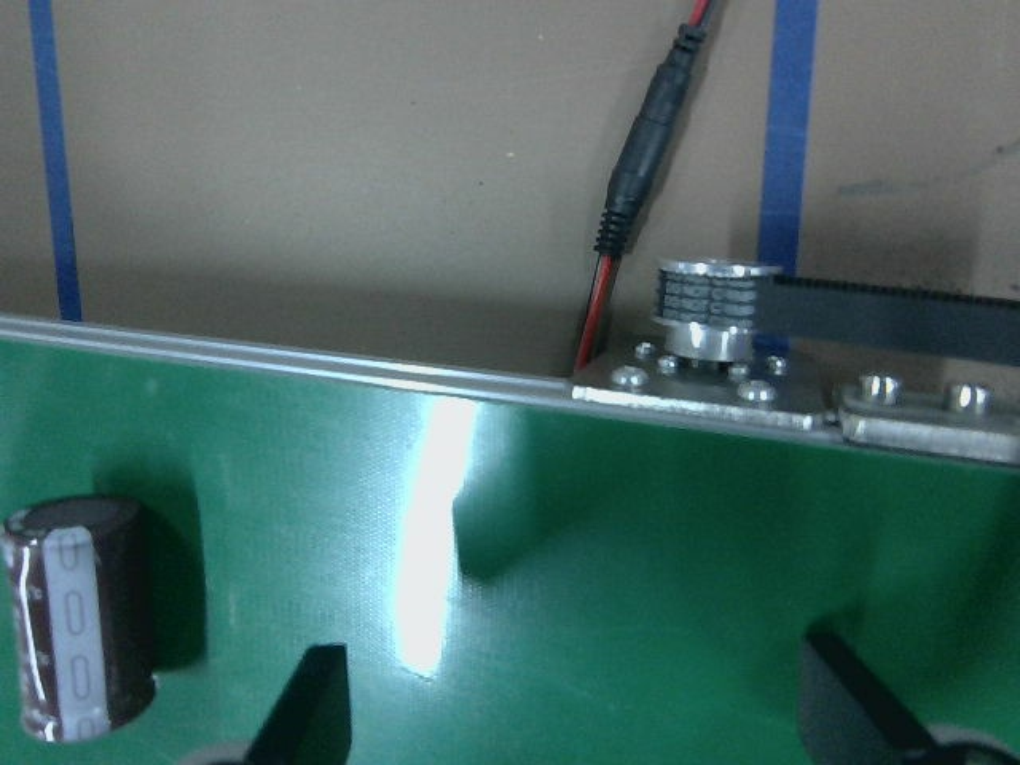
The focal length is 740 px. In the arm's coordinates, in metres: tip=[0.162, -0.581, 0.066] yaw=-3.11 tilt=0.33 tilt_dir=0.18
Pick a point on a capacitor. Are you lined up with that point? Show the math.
Capacitor: at (75, 561)
Where the gripper would land: (569, 654)
Gap right in the picture ~ -0.110 m
Gap up in the picture ~ 0.018 m
Picture right, in the arm's axes = (cos(yaw), sin(yaw)) = (cos(-3.11), sin(-3.11)) = (-1.000, -0.032)
Picture up, in the arm's axes = (-sin(yaw), cos(yaw)) = (0.032, -1.000)
Move = gap right * picture right + gap up * picture up = -0.110 * (-1.000, -0.032) + 0.018 * (0.032, -1.000) = (0.111, -0.014) m
Goal = tip + move = (0.162, -0.581) + (0.111, -0.014) = (0.273, -0.595) m
Length of the move = sqrt(0.111**2 + (-0.014)**2) = 0.112 m
Lined up (within 0.02 m)? 0.112 >= 0.02, so no
